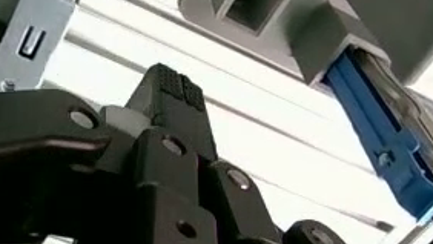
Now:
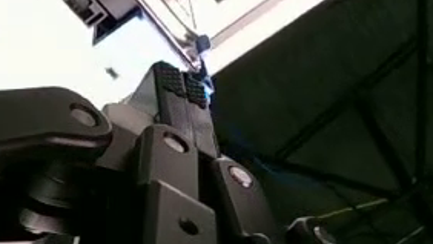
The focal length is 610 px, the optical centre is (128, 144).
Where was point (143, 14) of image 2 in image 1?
out of view
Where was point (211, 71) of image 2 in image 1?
out of view
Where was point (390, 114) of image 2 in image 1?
out of view
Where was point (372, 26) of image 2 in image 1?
out of view
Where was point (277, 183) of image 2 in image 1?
out of view
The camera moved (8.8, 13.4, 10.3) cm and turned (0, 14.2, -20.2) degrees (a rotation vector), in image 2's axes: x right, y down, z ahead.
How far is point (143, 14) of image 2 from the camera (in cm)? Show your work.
In image 1: out of view, so can't triangulate
Depth by eye ≈ 19.4 cm
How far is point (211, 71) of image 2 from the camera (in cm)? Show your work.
In image 1: out of view, so can't triangulate
Depth by eye ≈ 37.9 cm
